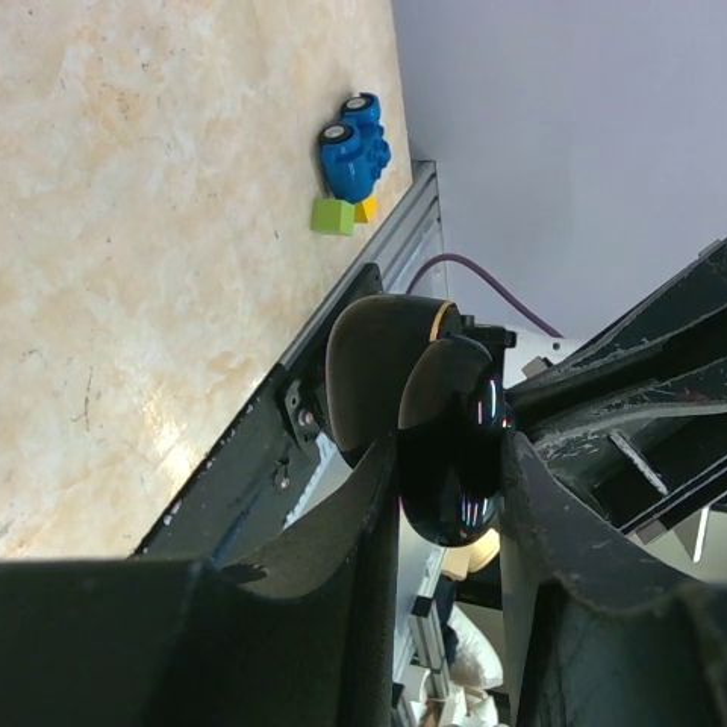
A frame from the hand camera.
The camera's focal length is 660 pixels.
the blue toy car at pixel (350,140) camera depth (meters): 0.51
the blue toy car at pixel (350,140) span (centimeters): 8
